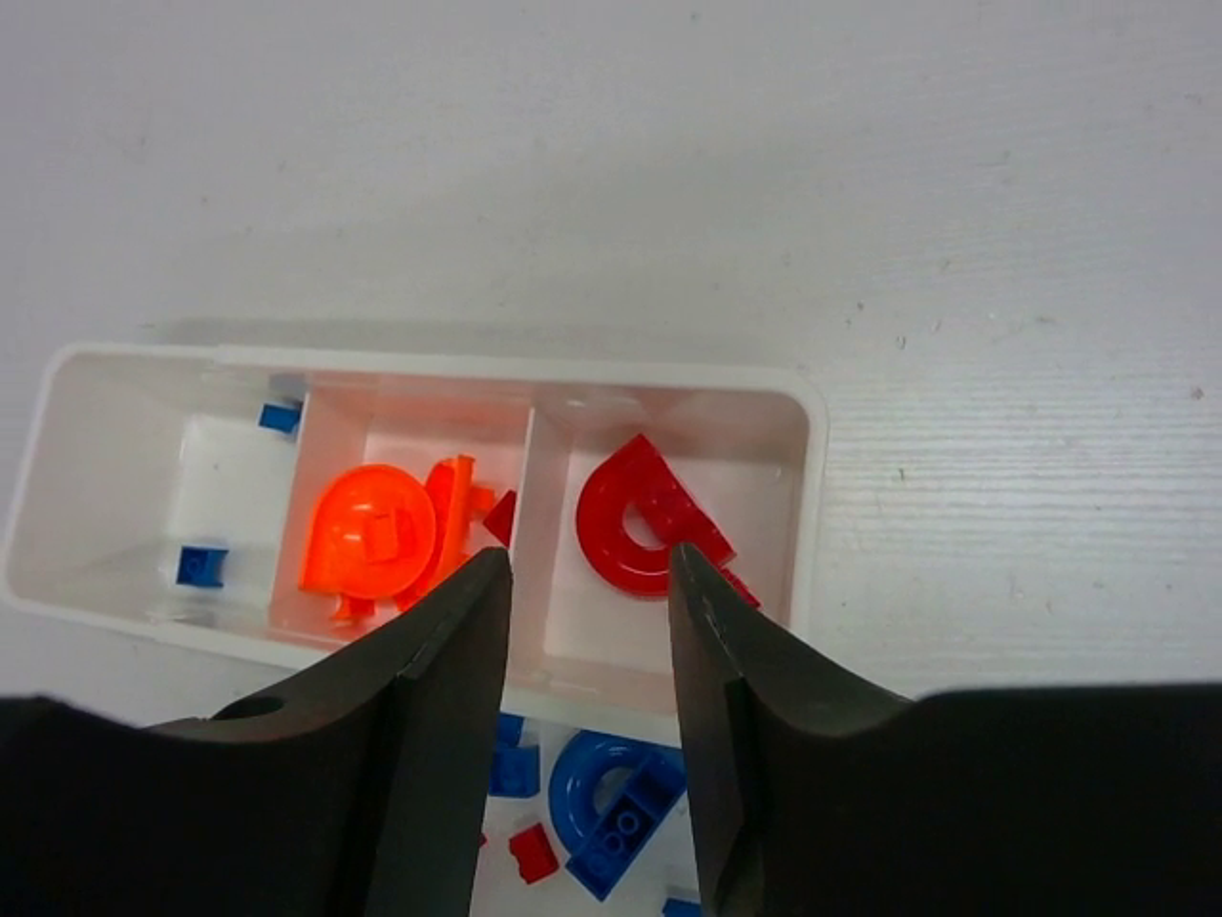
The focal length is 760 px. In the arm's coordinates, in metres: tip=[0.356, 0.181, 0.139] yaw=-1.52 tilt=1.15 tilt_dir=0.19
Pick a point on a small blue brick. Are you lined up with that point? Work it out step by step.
Small blue brick: pixel (516, 765)
Spot straight below the gripper: (700, 600)
Gap right in the picture ≈ -0.065 m
Gap up in the picture ≈ -0.053 m
Picture right, in the arm's axes = (cos(yaw), sin(yaw)) = (cos(-1.52), sin(-1.52)) = (0.051, -0.999)
Picture up, in the arm's axes = (-sin(yaw), cos(yaw)) = (0.999, 0.051)
Move = gap right × picture right + gap up × picture up = -0.065 × (0.051, -0.999) + (-0.053) × (0.999, 0.051) = (-0.056, 0.062) m
New position = tip + move = (0.356, 0.181) + (-0.056, 0.062) = (0.300, 0.243) m
Length of the move = √((-0.056)² + 0.062²) = 0.084 m
Lined up (within 0.02 m)? 0.084 ≥ 0.02, so no
